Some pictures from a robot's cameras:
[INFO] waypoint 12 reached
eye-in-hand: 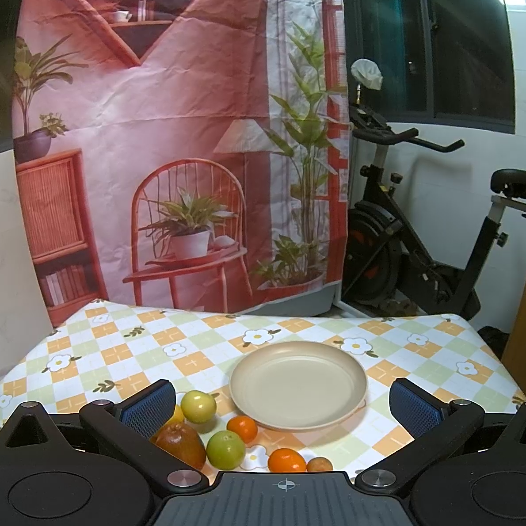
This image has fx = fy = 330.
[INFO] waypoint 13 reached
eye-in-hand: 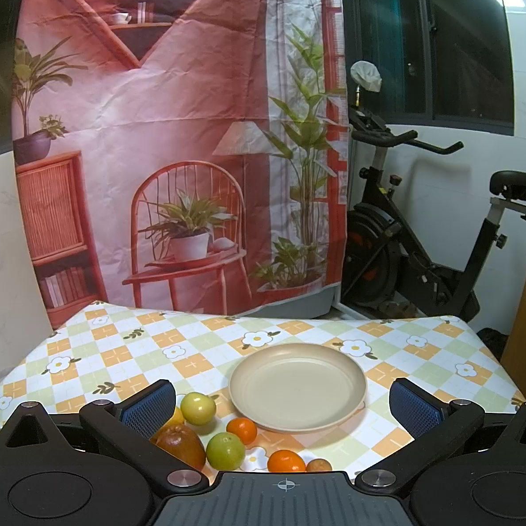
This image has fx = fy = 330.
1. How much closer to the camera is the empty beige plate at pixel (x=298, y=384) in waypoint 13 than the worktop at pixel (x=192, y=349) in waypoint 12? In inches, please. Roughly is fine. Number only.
3
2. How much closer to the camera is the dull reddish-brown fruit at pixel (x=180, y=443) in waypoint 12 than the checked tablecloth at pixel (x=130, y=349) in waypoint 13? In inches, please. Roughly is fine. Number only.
10
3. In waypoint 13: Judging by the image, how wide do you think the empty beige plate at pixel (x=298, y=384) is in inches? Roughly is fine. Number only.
8
